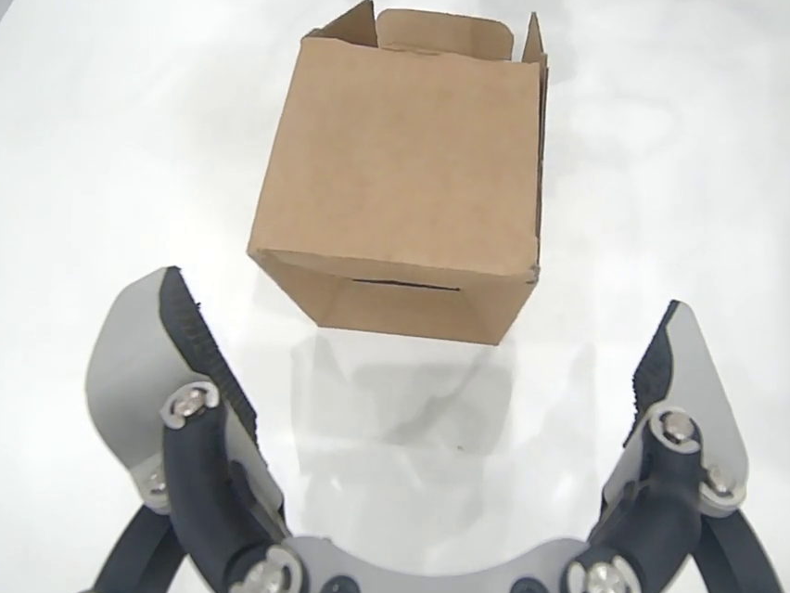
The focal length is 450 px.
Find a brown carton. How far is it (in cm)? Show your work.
Position in the image: (398, 212)
Endpoints: (269, 157), (540, 182)
Size in pixels = √((540 - 269)² + (182 - 157)²) = 272 px
Real size ≈ 7.9 cm
Distance = focal length · real size / size in pixels = 450 · 7.9 / 272 = 13.1 cm
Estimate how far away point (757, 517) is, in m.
0.173
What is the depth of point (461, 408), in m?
0.185
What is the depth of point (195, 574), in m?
0.159
